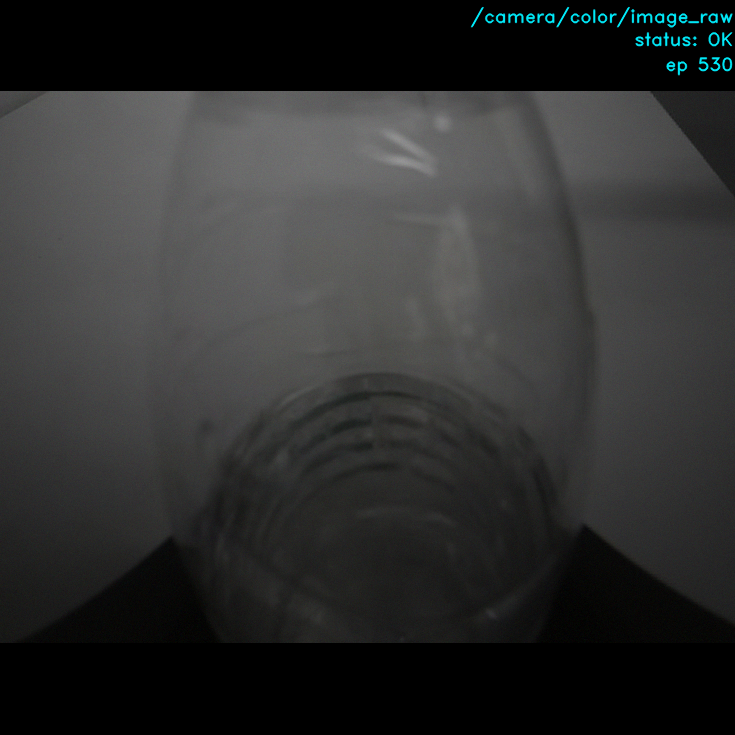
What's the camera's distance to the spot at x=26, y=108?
49.0 centimetres

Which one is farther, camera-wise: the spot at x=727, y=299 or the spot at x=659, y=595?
the spot at x=727, y=299

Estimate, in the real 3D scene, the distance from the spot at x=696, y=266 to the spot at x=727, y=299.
2.7 centimetres

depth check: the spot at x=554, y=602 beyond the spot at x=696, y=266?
nope

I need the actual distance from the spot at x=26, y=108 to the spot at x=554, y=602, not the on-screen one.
57.0 centimetres

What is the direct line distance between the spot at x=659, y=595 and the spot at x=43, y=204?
37.7 centimetres

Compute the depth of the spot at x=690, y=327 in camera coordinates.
23.8 centimetres

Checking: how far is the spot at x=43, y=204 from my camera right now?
34.5 centimetres

